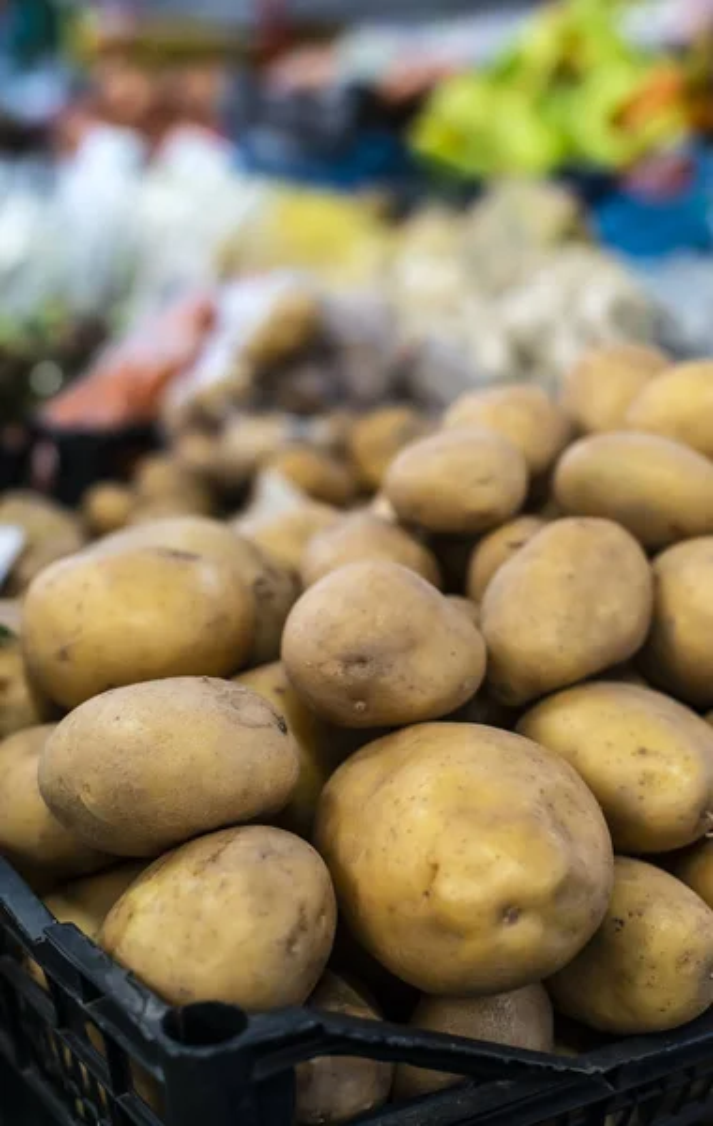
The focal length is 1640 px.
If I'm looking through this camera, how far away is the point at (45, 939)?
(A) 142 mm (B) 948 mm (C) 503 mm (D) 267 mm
C

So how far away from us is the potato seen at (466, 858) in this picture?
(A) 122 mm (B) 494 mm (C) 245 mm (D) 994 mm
B

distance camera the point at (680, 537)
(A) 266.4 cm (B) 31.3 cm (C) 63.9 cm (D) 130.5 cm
C

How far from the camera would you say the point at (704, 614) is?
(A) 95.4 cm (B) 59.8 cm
B

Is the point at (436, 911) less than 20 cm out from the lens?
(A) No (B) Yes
A

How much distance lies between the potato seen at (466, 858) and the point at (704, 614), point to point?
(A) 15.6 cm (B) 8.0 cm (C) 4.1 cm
A

